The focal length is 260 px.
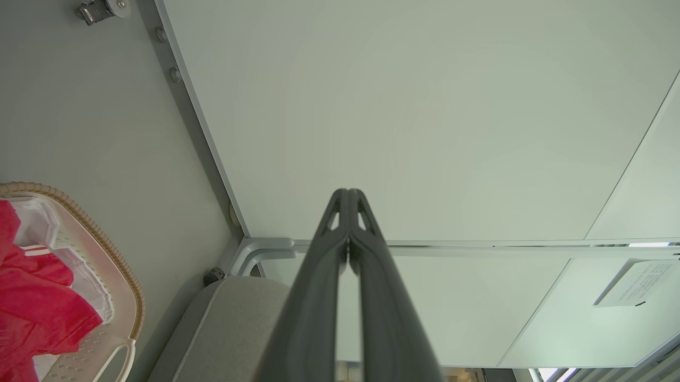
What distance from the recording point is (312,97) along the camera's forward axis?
2.153ft

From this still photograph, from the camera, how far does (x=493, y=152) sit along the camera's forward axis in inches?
26.63

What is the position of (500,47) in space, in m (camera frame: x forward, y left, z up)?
(0.545, -0.345, 0.337)

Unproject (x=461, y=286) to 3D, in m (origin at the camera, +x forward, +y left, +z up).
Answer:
(0.994, -0.467, -0.331)

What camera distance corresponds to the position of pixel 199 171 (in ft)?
2.723

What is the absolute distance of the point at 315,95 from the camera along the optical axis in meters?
0.653

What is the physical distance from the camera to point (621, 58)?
52.5cm

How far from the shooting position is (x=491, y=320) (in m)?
1.101

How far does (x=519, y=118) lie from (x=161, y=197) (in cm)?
93.3

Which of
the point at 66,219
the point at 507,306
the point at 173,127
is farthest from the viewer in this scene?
the point at 507,306

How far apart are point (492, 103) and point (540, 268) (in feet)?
2.195

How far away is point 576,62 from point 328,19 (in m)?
0.560

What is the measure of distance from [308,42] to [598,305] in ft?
4.726

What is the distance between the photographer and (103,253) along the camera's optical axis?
1.167ft

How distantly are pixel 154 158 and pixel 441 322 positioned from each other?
4.023 ft

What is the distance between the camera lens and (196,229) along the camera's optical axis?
797 mm

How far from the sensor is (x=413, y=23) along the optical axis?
0.544 m

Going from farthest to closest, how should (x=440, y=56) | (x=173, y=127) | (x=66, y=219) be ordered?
1. (x=173, y=127)
2. (x=440, y=56)
3. (x=66, y=219)

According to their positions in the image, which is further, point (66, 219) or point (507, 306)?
point (507, 306)

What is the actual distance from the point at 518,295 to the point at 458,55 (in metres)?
0.939

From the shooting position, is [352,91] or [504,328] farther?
[504,328]

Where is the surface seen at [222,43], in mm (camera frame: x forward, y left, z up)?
(596, 282, 376)

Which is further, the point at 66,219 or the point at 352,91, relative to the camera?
the point at 352,91
